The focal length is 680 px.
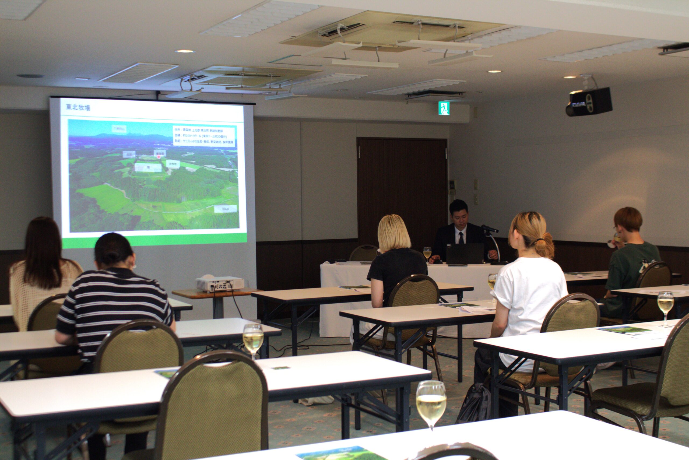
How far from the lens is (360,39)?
5.40m

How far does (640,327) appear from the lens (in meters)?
3.65

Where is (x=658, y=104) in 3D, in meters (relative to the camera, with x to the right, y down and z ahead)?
(3.33, -1.33, 7.22)

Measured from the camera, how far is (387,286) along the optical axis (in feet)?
16.2

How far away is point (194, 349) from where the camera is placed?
6992 millimetres

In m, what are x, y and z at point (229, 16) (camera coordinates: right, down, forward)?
(-0.78, -1.45, 4.63)

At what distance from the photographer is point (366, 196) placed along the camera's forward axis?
31.6 feet

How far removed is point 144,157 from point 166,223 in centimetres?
76

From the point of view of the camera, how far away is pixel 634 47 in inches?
225

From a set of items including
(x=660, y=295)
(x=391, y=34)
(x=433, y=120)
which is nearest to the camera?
(x=660, y=295)

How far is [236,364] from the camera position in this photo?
2.23 metres

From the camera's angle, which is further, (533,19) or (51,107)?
(51,107)

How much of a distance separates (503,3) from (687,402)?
7.58 feet

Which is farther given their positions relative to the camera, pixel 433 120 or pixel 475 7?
pixel 433 120

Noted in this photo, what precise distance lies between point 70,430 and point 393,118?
6.82m

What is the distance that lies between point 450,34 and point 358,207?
450 centimetres

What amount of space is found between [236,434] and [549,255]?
7.28 feet

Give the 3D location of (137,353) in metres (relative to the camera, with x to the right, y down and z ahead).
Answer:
(-0.89, 0.53, 2.92)

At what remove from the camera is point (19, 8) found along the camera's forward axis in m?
4.25

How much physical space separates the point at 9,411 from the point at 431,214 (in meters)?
8.39

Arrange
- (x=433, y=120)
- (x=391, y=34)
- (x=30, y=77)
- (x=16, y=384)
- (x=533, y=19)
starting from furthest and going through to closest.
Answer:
(x=433, y=120) → (x=30, y=77) → (x=391, y=34) → (x=533, y=19) → (x=16, y=384)

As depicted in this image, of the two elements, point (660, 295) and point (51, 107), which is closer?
point (660, 295)

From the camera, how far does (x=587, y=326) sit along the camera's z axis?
3.73 m
